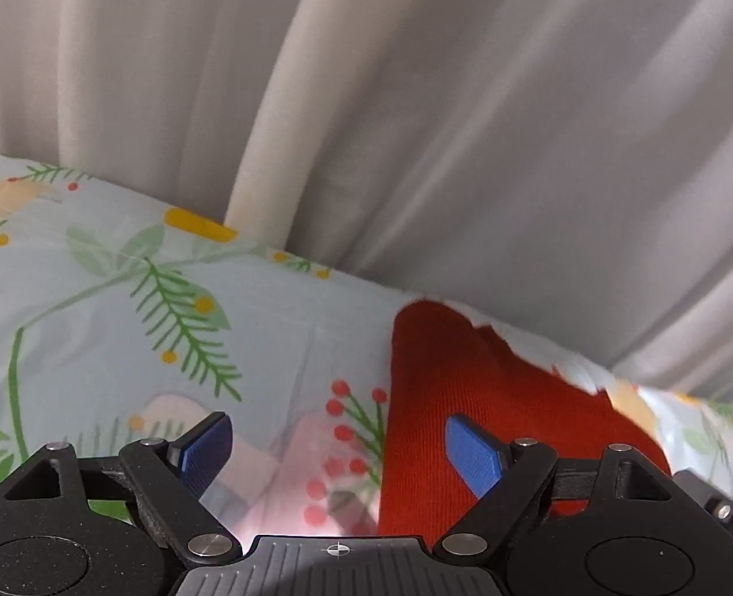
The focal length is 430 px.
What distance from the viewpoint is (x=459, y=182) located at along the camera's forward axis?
344 mm

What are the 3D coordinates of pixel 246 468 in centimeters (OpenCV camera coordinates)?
(-6.3, 9.0, 21.1)

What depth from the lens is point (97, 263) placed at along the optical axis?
0.26 m

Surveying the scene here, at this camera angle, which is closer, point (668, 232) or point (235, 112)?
point (235, 112)

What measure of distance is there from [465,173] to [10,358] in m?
0.35

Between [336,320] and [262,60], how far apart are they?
0.20 metres

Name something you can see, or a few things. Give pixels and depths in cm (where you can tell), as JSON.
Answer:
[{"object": "red ribbed garment", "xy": [455, 390]}, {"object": "floral bedsheet", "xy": [104, 333], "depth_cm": 22.8}]

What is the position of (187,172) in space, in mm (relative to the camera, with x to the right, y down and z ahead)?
(-152, -110, 340)

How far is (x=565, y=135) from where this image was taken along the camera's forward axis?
30.0cm

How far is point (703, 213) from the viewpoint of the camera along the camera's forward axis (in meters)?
0.32

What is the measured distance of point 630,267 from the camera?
1.248 ft

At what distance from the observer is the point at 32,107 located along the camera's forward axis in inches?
11.31

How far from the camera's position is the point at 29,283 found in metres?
0.22

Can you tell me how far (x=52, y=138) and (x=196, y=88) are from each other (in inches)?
6.31

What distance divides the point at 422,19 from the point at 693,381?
0.56 m

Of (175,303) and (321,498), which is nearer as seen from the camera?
(321,498)

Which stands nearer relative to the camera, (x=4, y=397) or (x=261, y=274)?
(x=4, y=397)

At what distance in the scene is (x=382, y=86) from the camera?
0.961ft
